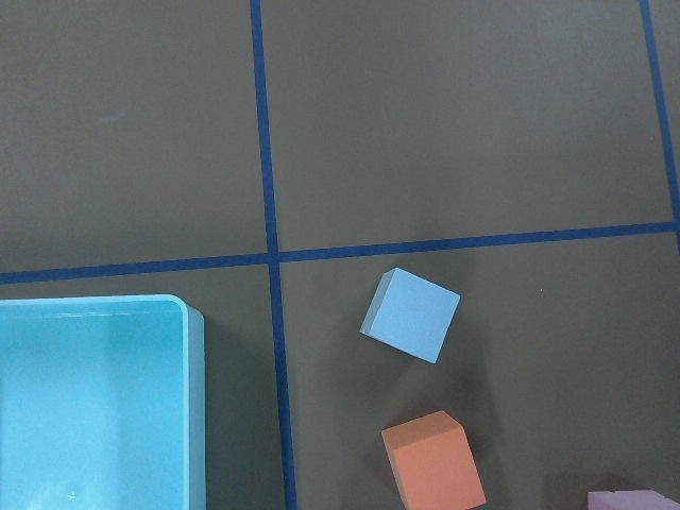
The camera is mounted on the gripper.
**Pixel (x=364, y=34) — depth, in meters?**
0.484 m

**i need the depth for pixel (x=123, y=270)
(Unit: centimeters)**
44.8 cm

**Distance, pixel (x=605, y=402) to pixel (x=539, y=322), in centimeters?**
9.6 cm

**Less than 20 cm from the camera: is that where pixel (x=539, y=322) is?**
no

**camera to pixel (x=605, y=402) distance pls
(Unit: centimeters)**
46.3 cm

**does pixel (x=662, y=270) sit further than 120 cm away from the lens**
no

